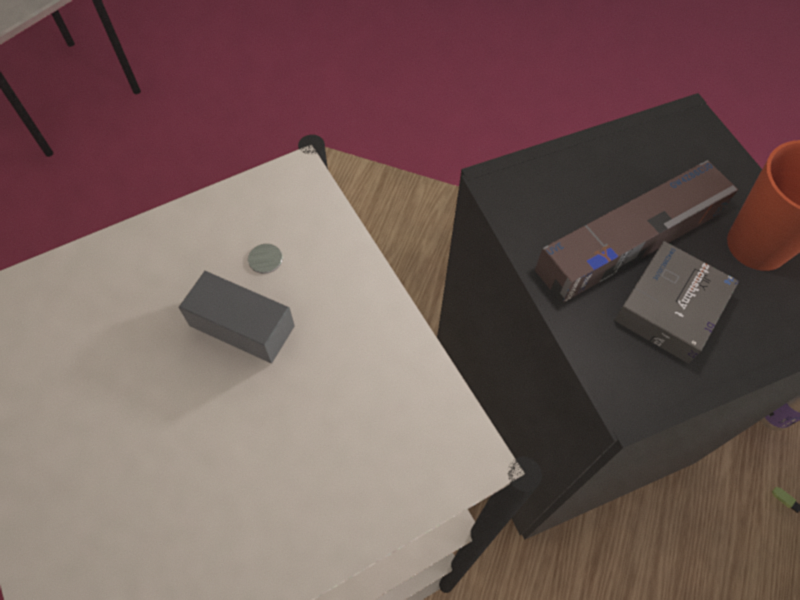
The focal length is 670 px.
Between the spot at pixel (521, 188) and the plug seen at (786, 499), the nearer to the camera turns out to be the spot at pixel (521, 188).
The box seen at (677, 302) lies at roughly 58.8 centimeters from the camera.
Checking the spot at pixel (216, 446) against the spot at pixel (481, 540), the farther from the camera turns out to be the spot at pixel (481, 540).
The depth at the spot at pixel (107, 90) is 242.4 centimeters.
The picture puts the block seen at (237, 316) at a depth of 40.5 centimeters.
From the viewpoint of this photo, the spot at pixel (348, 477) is 38.7 centimeters away.
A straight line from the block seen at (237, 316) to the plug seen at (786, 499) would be 92.4 centimeters long.
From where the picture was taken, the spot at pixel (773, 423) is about 102.6 centimeters away.
